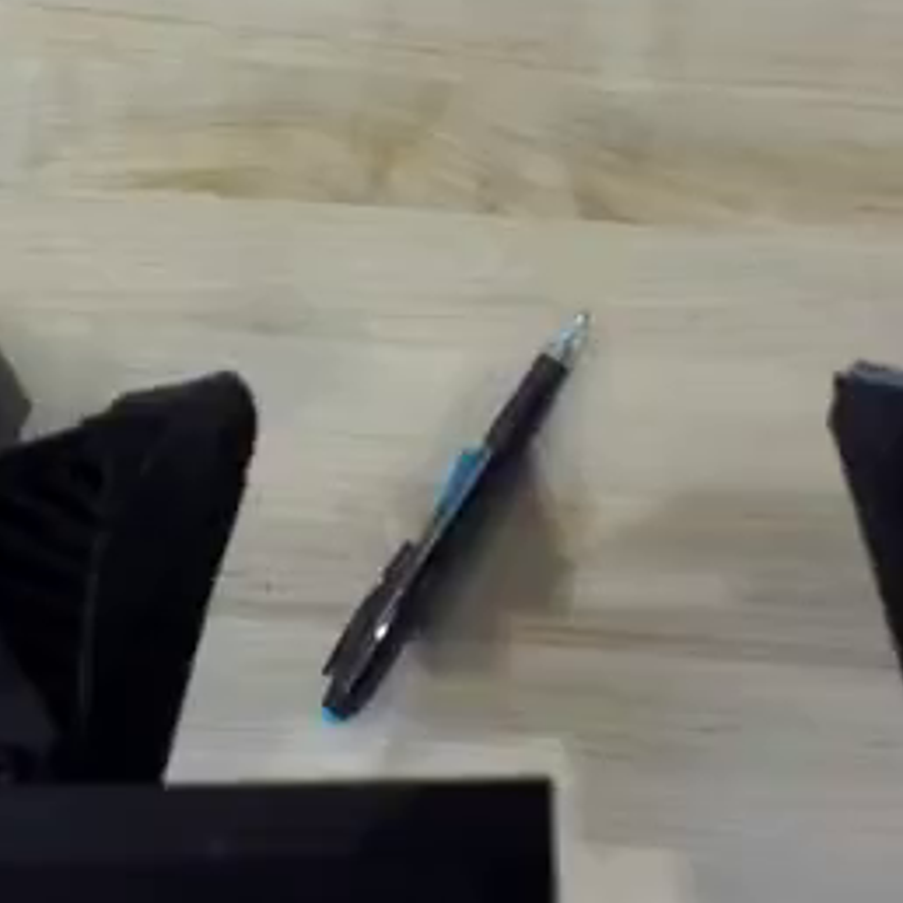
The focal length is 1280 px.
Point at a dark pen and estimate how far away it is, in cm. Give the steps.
Position in the image: (397, 603)
Edge pixels: (326, 708), (587, 318)
Apparent span = √((587 - 326)² + (708 - 318)²) = 469 px
Real span ≈ 14.4 cm
Depth = focal length · real span / apparent span = 1280 · 14.4 / 469 = 39.3 cm
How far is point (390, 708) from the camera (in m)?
0.391
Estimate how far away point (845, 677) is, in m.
0.388
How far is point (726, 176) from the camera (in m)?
0.423
